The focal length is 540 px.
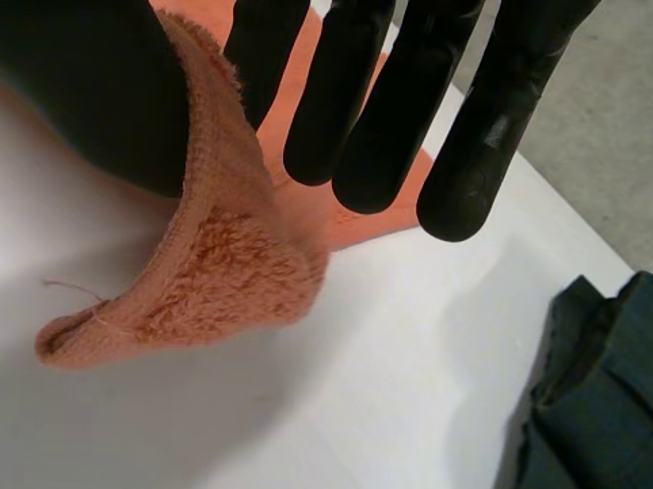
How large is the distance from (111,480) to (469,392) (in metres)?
0.187

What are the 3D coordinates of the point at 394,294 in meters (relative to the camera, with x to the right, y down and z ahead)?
(0.036, 0.027, 0.293)

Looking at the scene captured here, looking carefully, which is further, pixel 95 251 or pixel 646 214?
pixel 646 214

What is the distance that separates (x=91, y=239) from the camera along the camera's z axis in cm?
19.1

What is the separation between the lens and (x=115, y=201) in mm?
208

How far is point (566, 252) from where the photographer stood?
519 millimetres

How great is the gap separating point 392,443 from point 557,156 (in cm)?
51.8

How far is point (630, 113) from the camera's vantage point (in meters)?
0.595

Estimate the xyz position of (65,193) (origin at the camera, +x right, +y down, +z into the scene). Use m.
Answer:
(-0.100, -0.020, 0.197)

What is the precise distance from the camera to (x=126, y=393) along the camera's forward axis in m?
0.167

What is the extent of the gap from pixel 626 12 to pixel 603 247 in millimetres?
252

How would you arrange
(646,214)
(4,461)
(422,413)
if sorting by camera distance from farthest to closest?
(646,214) → (422,413) → (4,461)

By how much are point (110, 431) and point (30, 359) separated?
3.2 cm

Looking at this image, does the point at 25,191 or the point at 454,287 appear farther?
the point at 454,287

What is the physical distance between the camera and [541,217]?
54.5 centimetres

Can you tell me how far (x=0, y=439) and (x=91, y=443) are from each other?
0.080ft

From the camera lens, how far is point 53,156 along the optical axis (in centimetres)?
20.5

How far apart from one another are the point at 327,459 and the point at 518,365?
0.554ft

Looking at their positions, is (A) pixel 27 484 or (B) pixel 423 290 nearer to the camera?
(A) pixel 27 484

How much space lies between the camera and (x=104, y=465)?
0.152 metres

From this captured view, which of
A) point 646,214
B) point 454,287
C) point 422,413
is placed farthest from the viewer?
point 646,214

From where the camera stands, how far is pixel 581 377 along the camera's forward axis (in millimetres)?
260

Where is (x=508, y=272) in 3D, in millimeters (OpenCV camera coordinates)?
(133, 21, 403)
